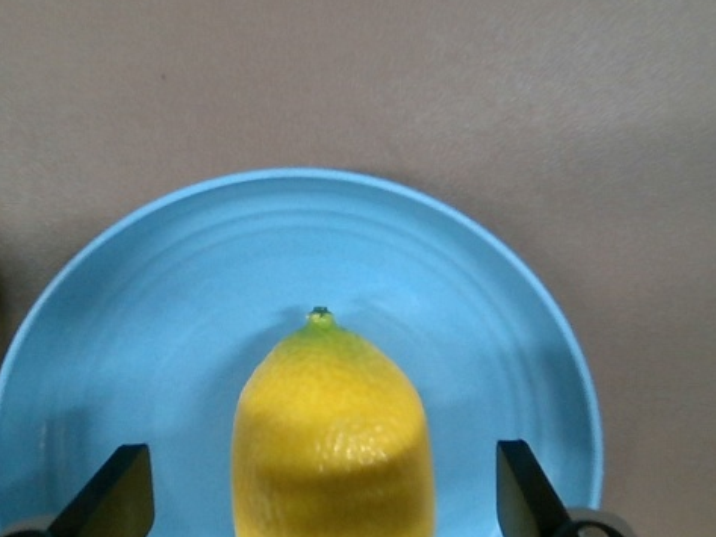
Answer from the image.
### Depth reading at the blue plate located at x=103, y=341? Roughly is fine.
Roughly 19 centimetres from the viewpoint.

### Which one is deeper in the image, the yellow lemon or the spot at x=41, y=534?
It would be the yellow lemon.

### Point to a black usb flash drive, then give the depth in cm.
I can't find the black usb flash drive in this picture.

